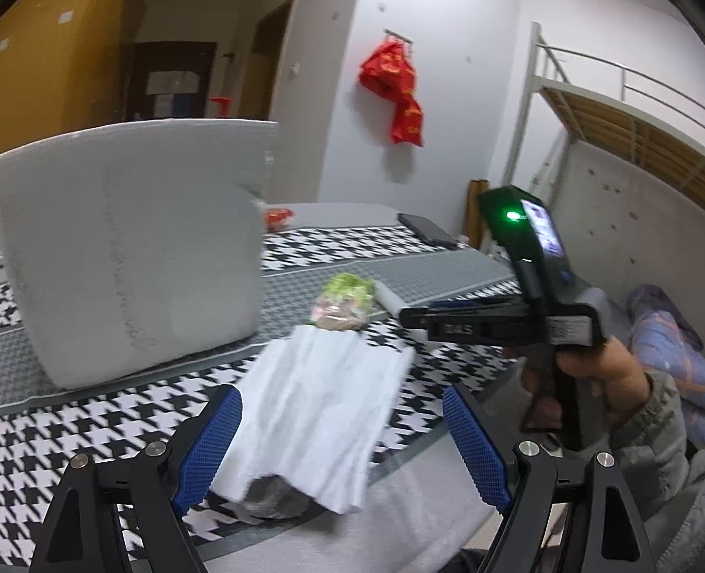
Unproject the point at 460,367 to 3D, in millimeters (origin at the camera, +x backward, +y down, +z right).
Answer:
(-249, 71, 97)

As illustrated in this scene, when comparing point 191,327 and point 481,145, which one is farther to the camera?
point 481,145

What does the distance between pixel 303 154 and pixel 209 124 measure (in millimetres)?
1584

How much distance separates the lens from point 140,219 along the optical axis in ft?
0.426

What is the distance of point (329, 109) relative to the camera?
1311mm

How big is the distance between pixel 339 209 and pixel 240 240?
1.574ft

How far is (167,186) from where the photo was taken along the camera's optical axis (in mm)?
133

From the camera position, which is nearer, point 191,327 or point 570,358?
point 570,358

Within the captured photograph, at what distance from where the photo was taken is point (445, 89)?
5.162 feet

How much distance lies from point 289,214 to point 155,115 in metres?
3.581

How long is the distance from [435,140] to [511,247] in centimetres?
189.7

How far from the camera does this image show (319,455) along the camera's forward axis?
0.376 feet

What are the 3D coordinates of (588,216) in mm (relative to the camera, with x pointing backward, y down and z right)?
(-1672, -551, 1763)

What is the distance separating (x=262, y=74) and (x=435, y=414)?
2.941 m

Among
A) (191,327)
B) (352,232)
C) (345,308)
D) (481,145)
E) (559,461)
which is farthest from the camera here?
(481,145)

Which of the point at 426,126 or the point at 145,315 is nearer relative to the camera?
the point at 145,315

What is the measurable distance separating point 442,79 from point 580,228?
1.442 metres

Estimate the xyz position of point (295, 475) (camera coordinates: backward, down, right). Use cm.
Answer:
(-10.5, 7.8, -2.3)

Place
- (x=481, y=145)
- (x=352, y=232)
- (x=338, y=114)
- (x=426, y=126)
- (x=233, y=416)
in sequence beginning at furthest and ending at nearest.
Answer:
(x=481, y=145) → (x=426, y=126) → (x=338, y=114) → (x=352, y=232) → (x=233, y=416)

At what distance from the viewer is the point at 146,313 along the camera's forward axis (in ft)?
0.509

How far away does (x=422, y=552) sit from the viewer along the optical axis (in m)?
0.105

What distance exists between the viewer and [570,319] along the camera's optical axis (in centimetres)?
13.8

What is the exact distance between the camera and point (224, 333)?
20.8 cm
